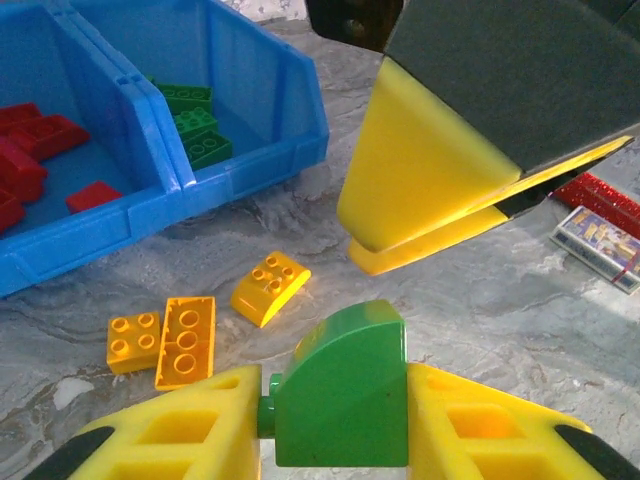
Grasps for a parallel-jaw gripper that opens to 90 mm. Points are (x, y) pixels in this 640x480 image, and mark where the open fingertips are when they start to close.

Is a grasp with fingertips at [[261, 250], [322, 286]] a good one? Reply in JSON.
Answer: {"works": true}

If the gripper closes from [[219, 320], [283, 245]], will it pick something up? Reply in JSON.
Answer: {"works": false, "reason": "blocked"}

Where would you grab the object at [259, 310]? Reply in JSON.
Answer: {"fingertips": [[244, 269], [298, 306]]}

